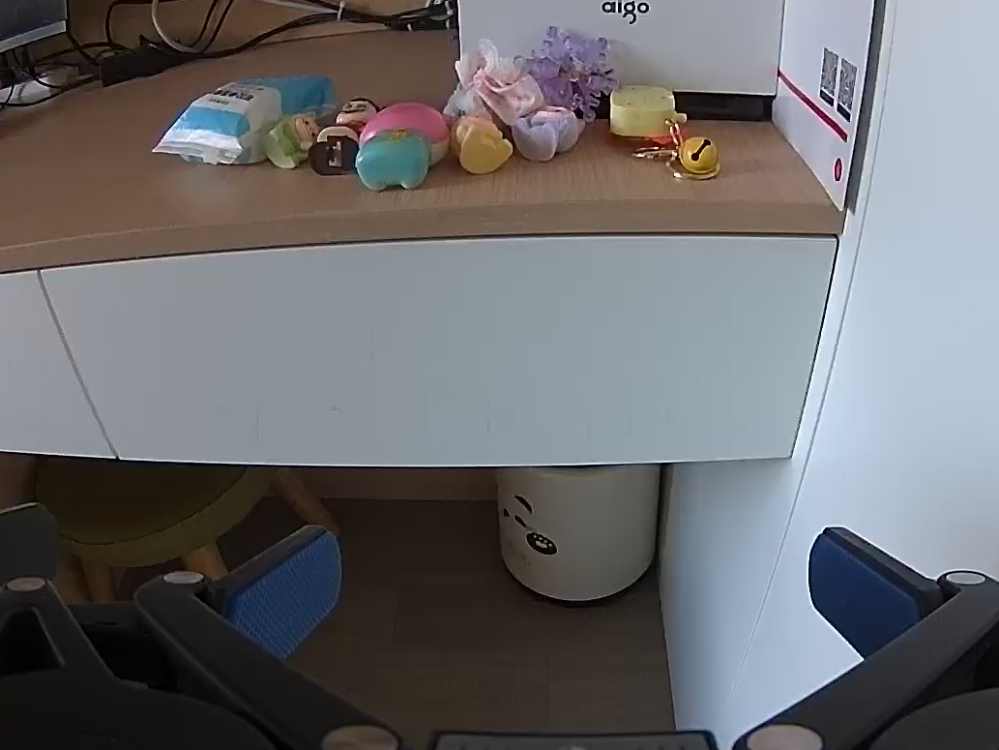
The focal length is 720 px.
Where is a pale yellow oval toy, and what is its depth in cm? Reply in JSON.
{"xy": [639, 108], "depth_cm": 40.7}
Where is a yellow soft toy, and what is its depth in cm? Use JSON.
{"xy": [484, 147], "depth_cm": 38.1}
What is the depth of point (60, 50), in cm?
75.6
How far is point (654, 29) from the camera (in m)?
0.43
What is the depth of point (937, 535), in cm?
27.0
